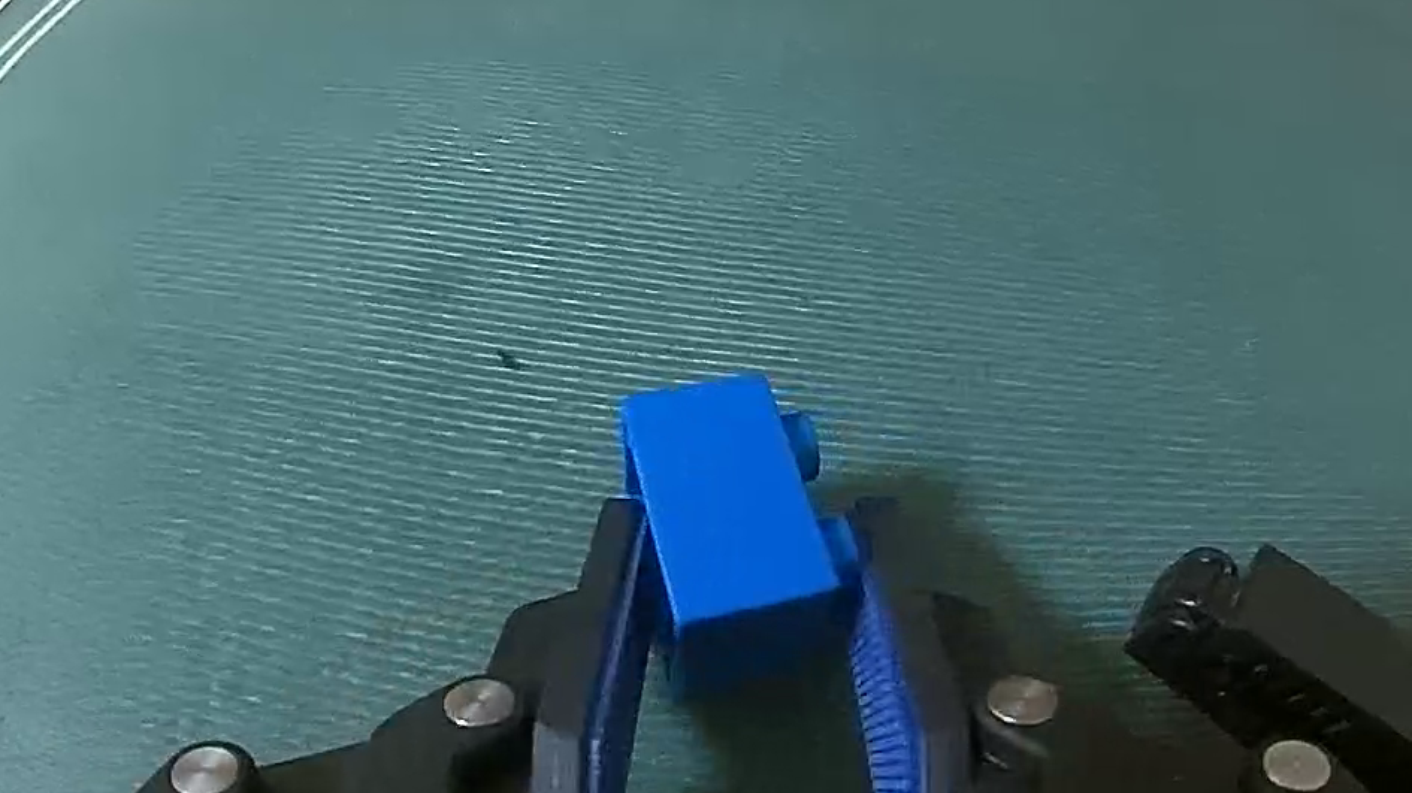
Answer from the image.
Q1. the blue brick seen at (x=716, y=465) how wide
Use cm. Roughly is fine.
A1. I'd say 2cm.

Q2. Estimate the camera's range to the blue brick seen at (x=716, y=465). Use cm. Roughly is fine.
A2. About 11cm from the camera.

